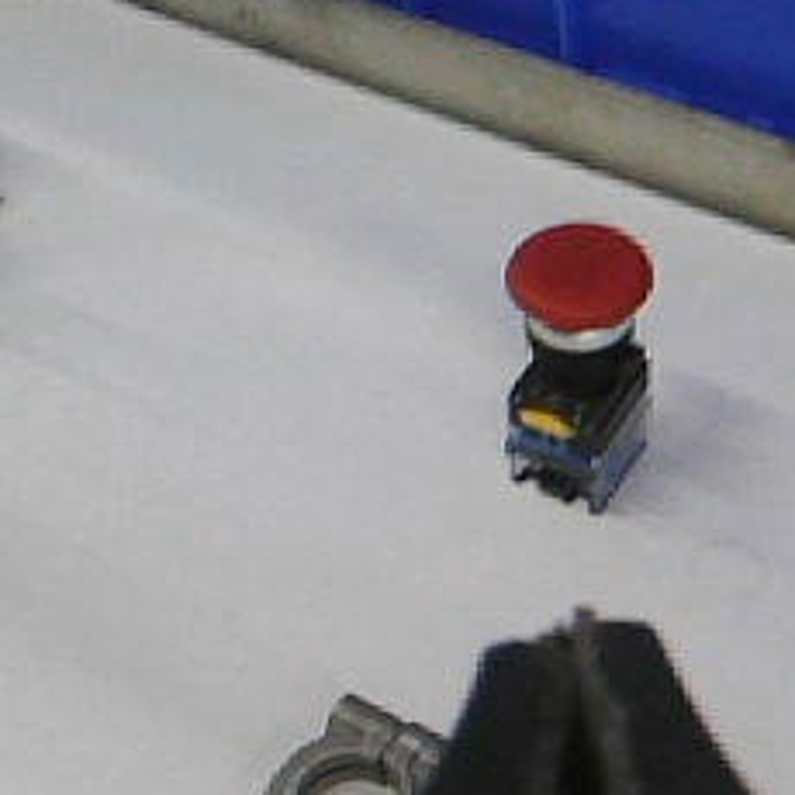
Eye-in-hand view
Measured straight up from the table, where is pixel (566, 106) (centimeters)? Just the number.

2.4

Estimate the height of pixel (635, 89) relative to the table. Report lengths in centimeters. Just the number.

3.5

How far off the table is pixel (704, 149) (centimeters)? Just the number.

2.5

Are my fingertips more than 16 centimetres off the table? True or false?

true

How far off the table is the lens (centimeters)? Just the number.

37.5

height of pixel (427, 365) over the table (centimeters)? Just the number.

0.0

